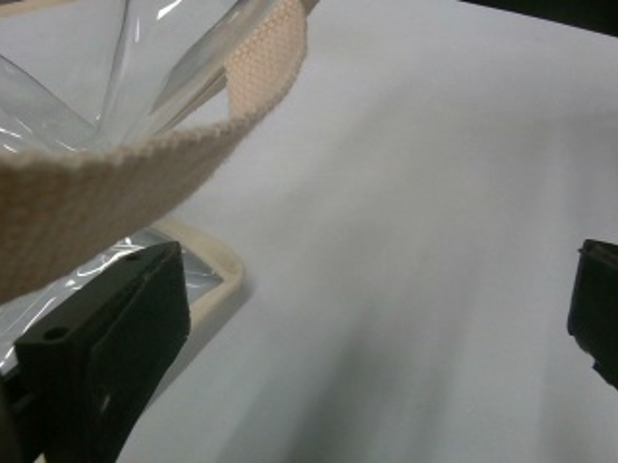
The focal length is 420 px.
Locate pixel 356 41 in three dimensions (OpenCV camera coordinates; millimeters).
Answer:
(43, -173, 378)

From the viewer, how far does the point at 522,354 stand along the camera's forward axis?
15.6 cm

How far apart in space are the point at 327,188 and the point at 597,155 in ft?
0.63

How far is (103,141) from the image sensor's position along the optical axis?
24.3cm

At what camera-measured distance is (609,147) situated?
0.28 m

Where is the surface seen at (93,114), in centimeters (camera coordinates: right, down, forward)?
(-13.2, -7.2, 26.4)

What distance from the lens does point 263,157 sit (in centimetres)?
24.0

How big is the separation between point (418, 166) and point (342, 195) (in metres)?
0.06

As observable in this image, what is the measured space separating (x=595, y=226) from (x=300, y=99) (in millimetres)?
199

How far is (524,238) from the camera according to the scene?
20.4 centimetres

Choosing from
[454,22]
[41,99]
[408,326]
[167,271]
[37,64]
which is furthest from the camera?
[454,22]

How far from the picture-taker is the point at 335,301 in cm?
16.9

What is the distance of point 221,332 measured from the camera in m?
0.16

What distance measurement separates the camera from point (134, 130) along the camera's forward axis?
0.25 m

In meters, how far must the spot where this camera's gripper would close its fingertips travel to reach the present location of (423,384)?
0.06

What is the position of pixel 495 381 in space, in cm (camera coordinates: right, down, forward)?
(6.8, 5.4, 14.8)

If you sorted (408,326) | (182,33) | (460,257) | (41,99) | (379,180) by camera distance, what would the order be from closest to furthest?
(408,326), (460,257), (379,180), (41,99), (182,33)

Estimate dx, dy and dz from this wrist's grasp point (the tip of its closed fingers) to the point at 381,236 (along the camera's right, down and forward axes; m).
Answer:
(0.018, -0.005, 0.087)

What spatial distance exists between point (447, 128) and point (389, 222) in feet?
0.37

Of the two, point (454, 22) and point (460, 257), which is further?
point (454, 22)

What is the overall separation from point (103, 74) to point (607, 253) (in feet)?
1.08

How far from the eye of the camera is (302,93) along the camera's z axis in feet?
0.98

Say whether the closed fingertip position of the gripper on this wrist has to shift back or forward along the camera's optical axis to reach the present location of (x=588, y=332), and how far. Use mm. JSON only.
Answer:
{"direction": "back", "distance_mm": 35}

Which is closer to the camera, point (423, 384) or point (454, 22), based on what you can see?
point (423, 384)

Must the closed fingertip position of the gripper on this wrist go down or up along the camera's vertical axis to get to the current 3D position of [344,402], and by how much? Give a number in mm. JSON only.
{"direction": "down", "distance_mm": 49}

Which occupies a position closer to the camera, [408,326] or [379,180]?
[408,326]

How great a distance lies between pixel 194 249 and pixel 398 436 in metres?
0.11
